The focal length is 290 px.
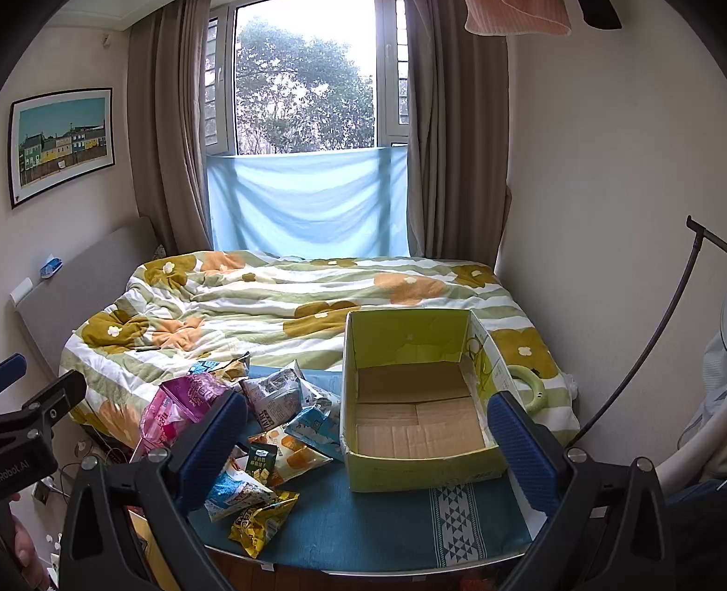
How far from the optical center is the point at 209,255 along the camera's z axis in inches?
51.24

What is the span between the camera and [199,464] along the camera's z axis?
67mm

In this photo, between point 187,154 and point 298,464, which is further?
point 187,154

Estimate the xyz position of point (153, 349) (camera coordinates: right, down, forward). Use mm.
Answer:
(-786, 190, 844)

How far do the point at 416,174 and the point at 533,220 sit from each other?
59.4 cm

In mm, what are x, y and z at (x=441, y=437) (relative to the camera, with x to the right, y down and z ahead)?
(122, 220, 393)

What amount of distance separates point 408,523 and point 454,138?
1467 millimetres

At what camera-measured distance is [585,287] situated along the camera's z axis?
2.463 ft

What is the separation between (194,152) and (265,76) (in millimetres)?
604

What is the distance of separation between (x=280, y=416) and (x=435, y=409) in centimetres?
25.6

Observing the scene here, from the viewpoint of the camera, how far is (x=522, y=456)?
7.8 centimetres

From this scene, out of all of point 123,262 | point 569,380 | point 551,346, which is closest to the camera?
point 569,380

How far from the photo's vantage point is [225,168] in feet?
4.61

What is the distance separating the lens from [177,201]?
1.29 m

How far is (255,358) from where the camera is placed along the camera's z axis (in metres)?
0.81

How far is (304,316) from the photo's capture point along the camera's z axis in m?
1.02

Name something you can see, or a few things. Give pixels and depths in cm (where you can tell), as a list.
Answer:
- yellow bag [260, 521]: 24.6 cm
- blue cloth [374, 521]: 28.6 cm
- green ring [527, 390]
- flowered green-striped duvet [291, 293]: 109.7 cm
- empty green cardboard box [421, 469]: 27.2 cm
- dark stand pole [650, 347]

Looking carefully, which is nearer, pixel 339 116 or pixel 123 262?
pixel 123 262
